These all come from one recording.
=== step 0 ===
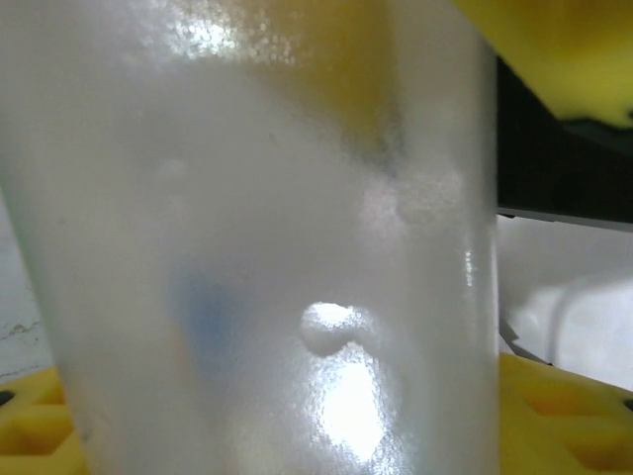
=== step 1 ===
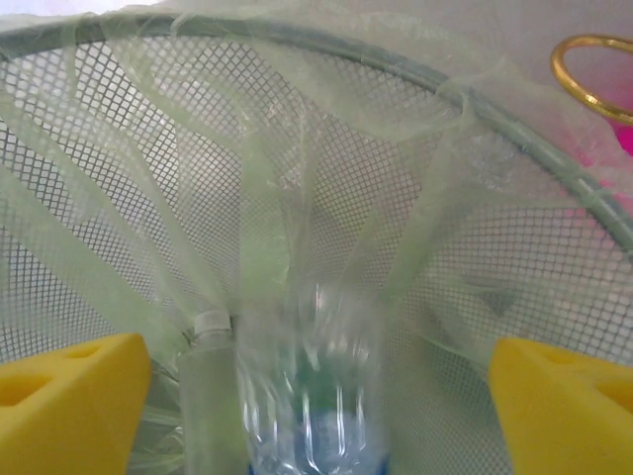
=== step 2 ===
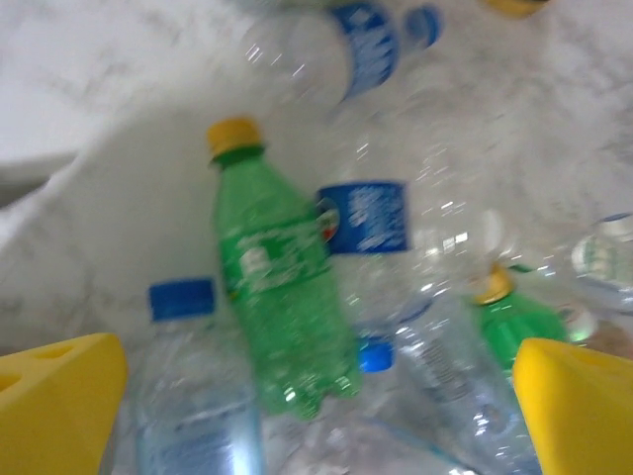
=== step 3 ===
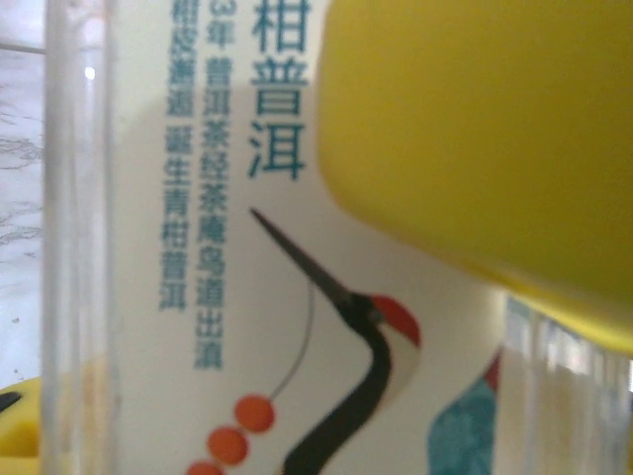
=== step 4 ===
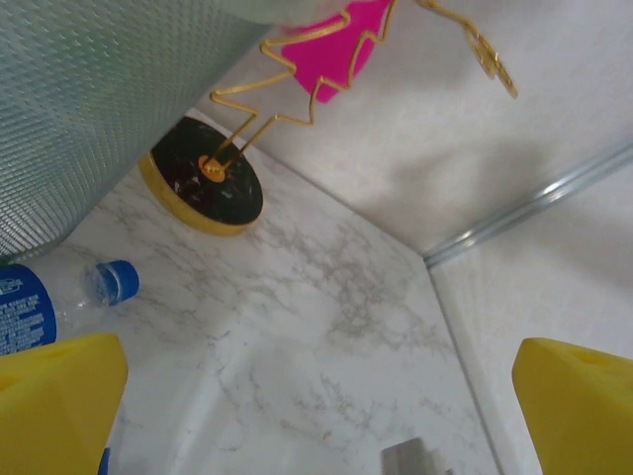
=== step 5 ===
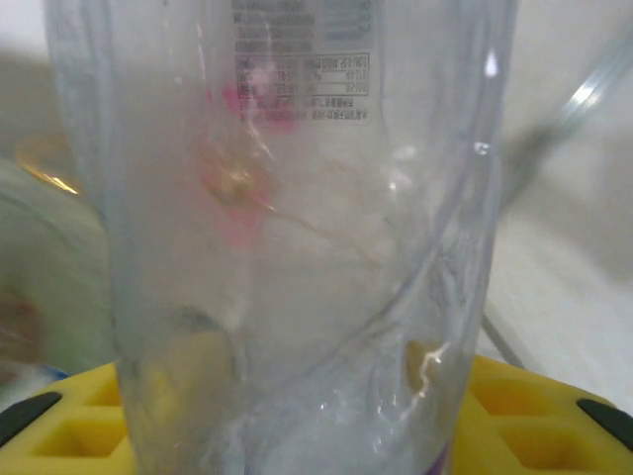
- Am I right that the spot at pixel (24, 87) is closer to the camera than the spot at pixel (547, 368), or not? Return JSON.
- {"estimate": true}
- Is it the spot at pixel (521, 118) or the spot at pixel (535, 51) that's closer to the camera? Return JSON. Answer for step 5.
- {"estimate": "spot at pixel (535, 51)"}
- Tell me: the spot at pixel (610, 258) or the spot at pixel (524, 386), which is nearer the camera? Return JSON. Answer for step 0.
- {"estimate": "spot at pixel (524, 386)"}
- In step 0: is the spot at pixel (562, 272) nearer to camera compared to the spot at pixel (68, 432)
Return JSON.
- {"estimate": false}
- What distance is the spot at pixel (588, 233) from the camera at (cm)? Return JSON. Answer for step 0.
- {"estimate_cm": 46}
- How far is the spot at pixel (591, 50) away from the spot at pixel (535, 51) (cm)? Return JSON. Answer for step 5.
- {"estimate_cm": 13}
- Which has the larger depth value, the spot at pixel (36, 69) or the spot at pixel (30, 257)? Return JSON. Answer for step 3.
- {"estimate": "spot at pixel (36, 69)"}
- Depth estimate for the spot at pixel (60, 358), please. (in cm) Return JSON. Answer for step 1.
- {"estimate_cm": 8}
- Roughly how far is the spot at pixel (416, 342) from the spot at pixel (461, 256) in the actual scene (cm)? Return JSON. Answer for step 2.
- {"estimate_cm": 7}
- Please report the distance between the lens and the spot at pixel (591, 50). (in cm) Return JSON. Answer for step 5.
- {"estimate_cm": 57}
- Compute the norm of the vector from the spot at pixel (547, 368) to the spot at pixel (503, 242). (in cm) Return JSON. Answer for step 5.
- {"estimate_cm": 25}
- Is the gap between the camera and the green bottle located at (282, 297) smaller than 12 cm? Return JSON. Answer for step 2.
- {"estimate": false}
